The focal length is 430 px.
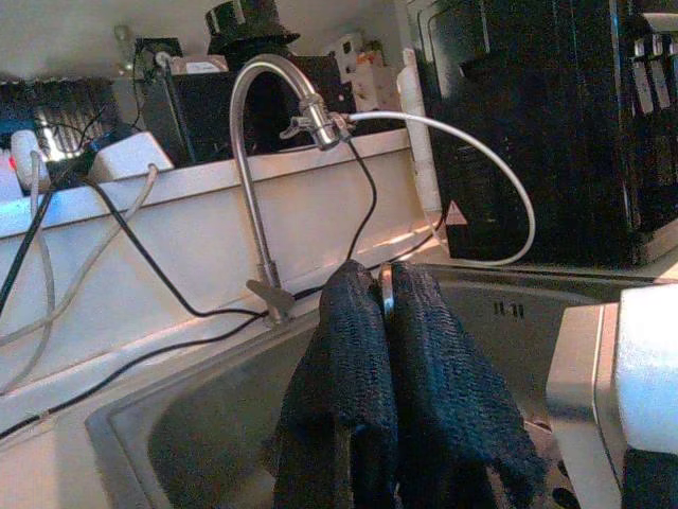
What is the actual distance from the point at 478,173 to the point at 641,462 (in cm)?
60.4

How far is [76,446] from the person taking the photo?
0.411 m

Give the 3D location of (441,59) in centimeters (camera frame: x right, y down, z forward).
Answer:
(14.5, -28.8, 62.6)

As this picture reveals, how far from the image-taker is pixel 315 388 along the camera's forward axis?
64mm

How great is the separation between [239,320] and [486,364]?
1.894 ft

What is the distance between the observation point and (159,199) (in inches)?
21.20

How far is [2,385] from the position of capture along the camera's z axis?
1.526 ft

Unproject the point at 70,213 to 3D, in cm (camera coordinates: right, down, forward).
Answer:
(-30.3, -4.8, 47.5)

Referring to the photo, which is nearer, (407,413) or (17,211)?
(407,413)

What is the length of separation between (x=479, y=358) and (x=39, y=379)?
0.570 metres

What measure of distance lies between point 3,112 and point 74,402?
0.342 m

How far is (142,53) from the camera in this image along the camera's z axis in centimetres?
75.7

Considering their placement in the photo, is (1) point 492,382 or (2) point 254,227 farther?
(2) point 254,227

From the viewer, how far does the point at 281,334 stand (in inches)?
23.01

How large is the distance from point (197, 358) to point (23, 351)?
0.186 m

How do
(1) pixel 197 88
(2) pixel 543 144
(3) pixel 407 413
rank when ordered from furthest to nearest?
(1) pixel 197 88
(2) pixel 543 144
(3) pixel 407 413

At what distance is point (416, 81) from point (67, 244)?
1.756 ft

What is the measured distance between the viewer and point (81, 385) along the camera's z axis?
503mm

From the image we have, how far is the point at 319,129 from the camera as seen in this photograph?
0.426 meters

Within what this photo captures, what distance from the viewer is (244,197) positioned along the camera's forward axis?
579 mm

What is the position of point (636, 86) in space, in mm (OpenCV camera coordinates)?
(334, -194, 483)

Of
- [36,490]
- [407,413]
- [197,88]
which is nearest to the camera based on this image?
[407,413]
